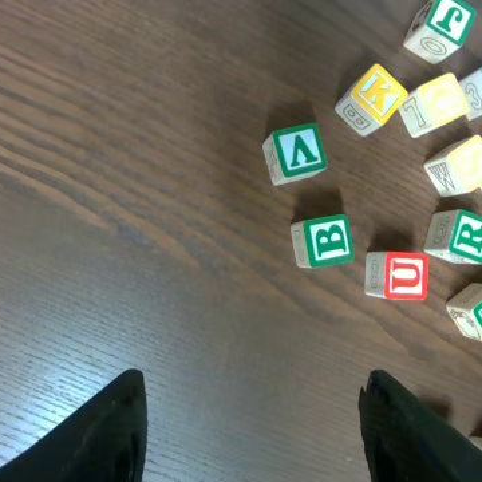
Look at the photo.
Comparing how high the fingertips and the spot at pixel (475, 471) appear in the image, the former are higher.
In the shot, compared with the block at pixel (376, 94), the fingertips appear lower.
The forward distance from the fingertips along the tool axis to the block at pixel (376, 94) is 22.3 centimeters.
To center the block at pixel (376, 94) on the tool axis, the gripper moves 8.1 centimeters to the right and 3.4 centimeters up.
